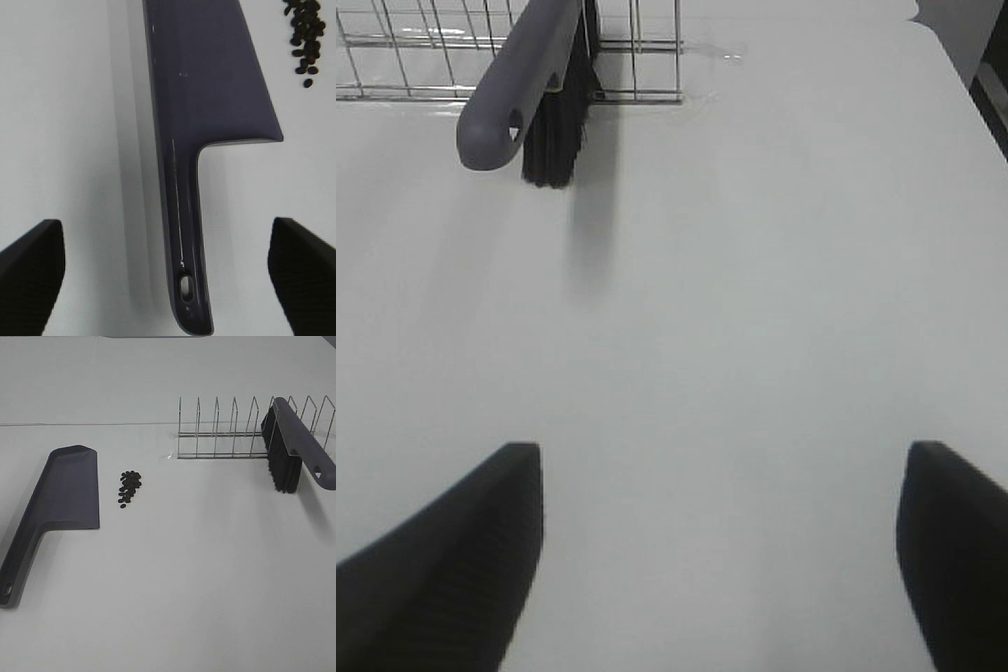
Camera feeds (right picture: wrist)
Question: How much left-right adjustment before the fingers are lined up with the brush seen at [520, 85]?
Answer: left 9.0 centimetres

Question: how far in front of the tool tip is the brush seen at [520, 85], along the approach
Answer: 24.8 centimetres

